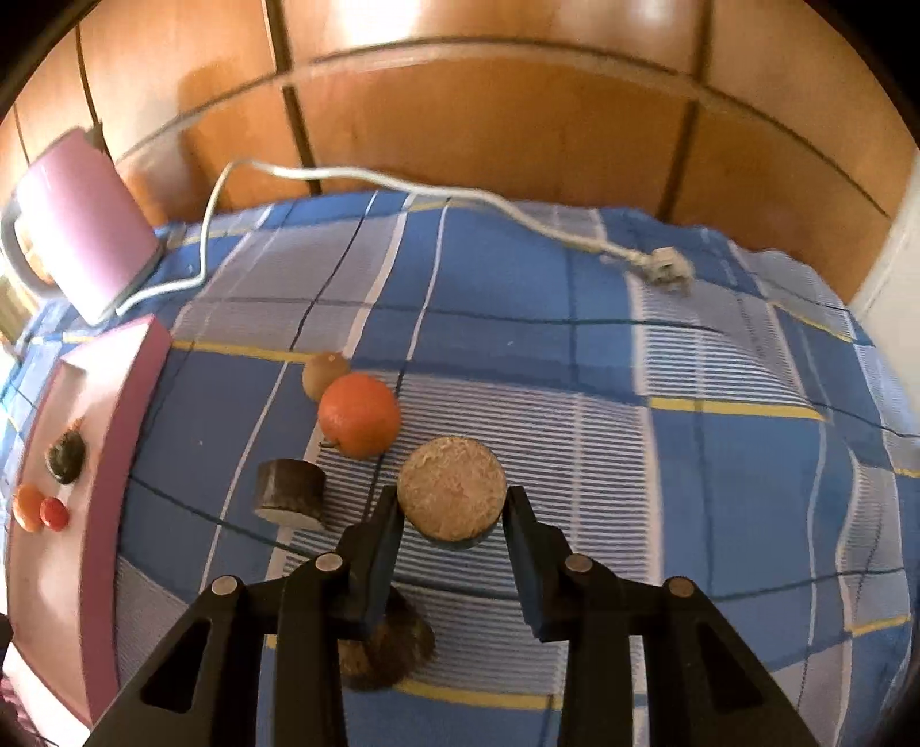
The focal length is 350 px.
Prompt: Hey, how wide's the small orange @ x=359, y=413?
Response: Approximately 0.036 m.

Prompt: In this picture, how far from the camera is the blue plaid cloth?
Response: Approximately 0.151 m.

